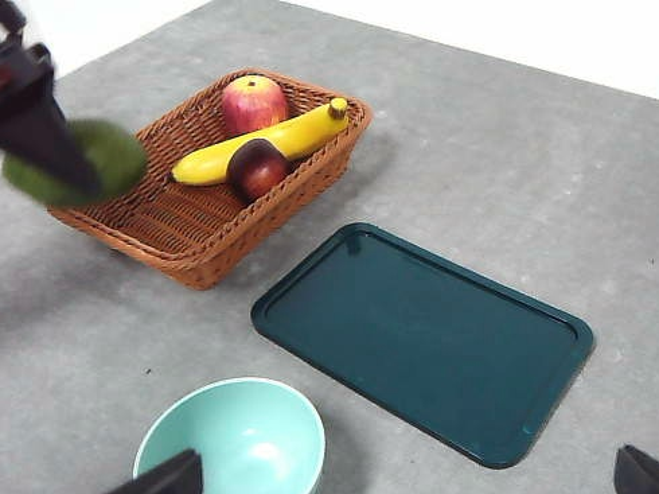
Query: Relative to my gripper, is the avocado on the left or the right?
Result: Left.
Query: Is the fingertip distance to the dark tray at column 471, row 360 shorter than 20 centimeters?
Result: No.
Query: right shift needed to reach the bowl at column 256, row 431?
Result: No.
Query: How far ahead of the fingertips, along the gripper's axis, is the avocado? Measure in cm.
Result: 37 centimeters.
Query: What forward advance puts the fingertips level with the bowl at column 256, row 431? Measure in cm.
Result: 28 centimeters.
